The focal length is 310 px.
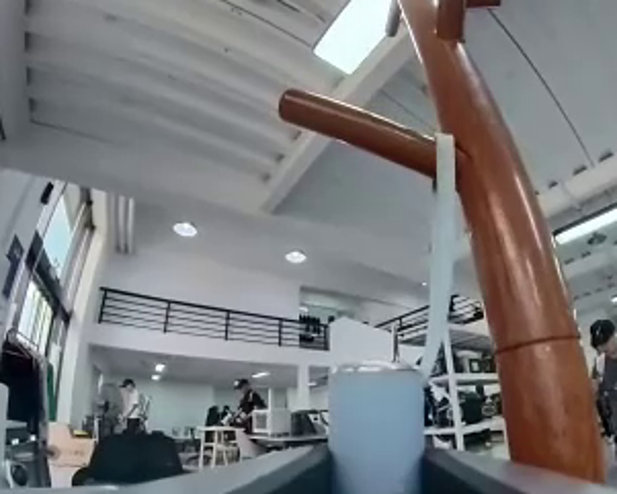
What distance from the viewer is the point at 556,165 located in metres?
2.016

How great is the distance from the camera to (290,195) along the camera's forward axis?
2710 millimetres

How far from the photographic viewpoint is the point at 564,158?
6.373 feet

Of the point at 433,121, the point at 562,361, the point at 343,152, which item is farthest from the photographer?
the point at 343,152

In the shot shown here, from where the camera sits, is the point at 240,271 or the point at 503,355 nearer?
the point at 503,355

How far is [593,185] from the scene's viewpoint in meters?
1.907

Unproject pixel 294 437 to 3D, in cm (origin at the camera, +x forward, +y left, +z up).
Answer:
(282.8, 21.2, -191.6)

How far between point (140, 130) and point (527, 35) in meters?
2.460

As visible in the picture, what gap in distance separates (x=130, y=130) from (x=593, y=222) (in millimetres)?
3663

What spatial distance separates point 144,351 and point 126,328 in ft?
1.869

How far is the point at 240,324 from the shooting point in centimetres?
639.3

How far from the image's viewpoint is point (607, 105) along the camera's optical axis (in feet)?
4.774

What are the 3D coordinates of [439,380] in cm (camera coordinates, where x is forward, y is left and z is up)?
(219.0, -103.6, -107.0)

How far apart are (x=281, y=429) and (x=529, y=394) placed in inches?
142.65

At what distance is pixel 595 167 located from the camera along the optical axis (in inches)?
75.23

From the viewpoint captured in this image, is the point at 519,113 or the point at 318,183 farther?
the point at 318,183

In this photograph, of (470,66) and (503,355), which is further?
(470,66)

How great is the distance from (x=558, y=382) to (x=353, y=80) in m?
1.806

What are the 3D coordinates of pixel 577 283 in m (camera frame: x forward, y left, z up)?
(3.446, -3.867, -0.424)

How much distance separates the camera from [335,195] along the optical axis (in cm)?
266.6

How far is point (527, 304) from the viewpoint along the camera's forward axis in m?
0.083

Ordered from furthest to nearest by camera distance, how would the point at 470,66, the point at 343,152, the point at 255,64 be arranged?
the point at 343,152 → the point at 255,64 → the point at 470,66

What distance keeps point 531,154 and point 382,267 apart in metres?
1.754
